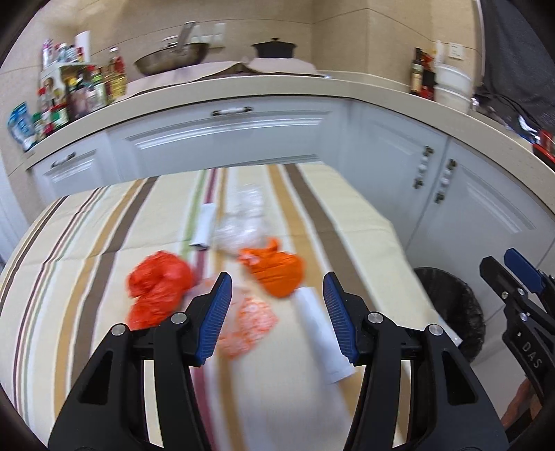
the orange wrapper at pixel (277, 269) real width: 2 inches
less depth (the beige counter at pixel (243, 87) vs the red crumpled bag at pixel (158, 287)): the red crumpled bag
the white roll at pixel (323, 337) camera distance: 6 inches
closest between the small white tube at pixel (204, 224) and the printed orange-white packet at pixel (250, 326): the printed orange-white packet
